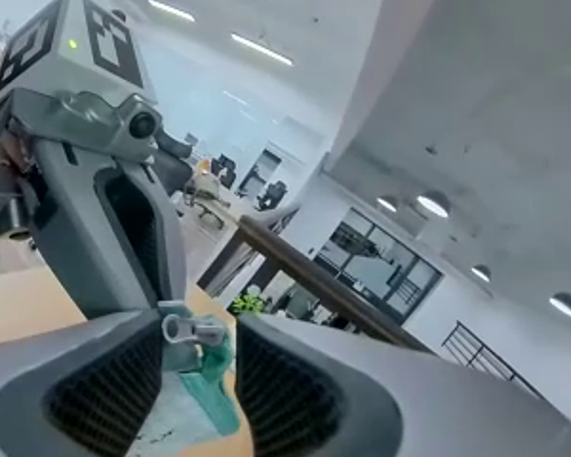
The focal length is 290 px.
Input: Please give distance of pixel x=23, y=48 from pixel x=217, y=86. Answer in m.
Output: ~5.89 m.
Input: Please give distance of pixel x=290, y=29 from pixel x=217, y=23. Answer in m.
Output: ~1.89 m.
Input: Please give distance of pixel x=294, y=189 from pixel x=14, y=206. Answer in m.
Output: ~5.46 m.
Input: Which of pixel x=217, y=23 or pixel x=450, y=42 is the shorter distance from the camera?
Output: Pixel x=450, y=42.
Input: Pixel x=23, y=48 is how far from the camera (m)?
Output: ~0.10 m.
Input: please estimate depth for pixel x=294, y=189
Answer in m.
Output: ~5.52 m.
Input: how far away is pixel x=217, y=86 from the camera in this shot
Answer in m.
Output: ~5.19 m.
